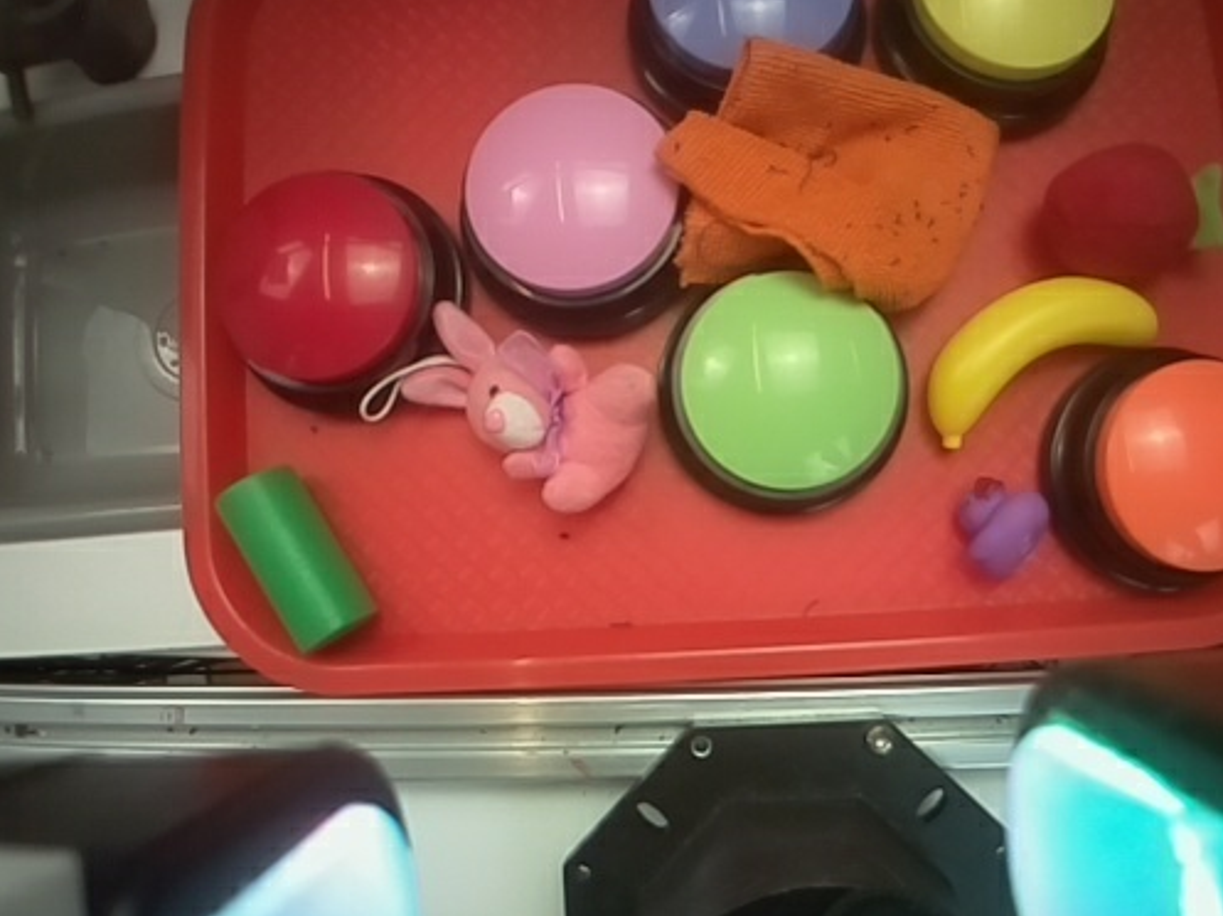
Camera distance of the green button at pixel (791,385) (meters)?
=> It's 0.264 m away.
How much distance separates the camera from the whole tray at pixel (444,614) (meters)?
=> Roughly 0.286 m.
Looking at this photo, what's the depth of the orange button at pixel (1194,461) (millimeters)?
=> It's 259 mm away.
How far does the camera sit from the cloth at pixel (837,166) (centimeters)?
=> Maybe 27.9 cm.
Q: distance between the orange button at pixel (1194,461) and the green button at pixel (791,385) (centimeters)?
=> Approximately 13.4 cm.
